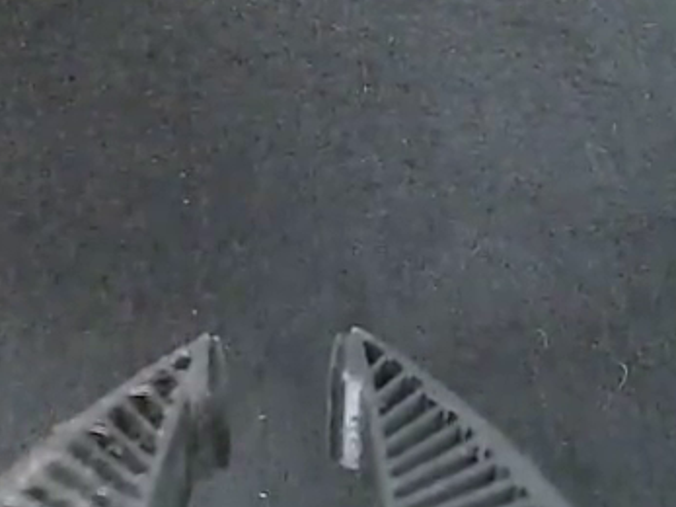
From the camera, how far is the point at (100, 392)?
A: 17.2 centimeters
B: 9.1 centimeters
A
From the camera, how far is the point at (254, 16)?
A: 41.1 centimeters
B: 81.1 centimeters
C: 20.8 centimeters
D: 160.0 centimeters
C
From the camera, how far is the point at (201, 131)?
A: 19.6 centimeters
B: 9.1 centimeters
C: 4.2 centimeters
A
